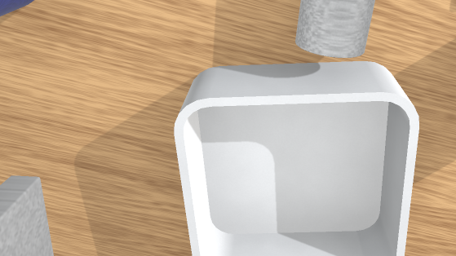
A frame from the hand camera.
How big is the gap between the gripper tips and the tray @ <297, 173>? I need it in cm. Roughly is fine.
17cm.

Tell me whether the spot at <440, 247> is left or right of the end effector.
Right.

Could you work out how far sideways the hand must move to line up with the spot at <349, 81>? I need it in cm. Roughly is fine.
Right 4cm.

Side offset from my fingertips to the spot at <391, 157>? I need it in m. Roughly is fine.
Right 0.06m.

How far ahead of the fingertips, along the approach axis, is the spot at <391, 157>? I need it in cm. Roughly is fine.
13cm.

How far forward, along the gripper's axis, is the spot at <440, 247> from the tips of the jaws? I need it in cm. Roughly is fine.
15cm.

